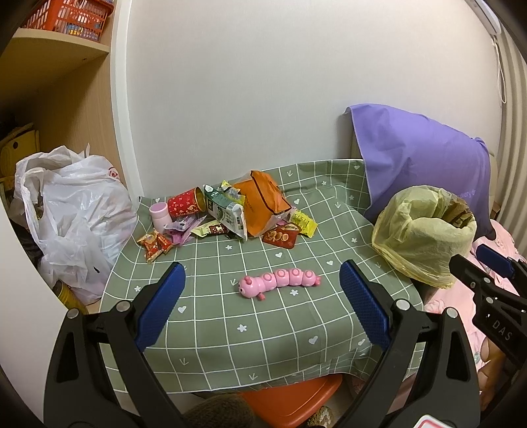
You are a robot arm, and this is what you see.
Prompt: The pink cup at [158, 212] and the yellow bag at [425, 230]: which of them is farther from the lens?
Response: The pink cup

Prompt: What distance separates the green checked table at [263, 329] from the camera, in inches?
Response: 10.3 in

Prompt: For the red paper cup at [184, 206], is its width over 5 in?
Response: No

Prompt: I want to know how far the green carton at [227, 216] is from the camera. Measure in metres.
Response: 0.425 m

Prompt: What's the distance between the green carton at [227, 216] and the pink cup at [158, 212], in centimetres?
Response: 17.7 cm

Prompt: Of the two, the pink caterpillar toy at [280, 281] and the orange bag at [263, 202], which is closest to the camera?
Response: The pink caterpillar toy

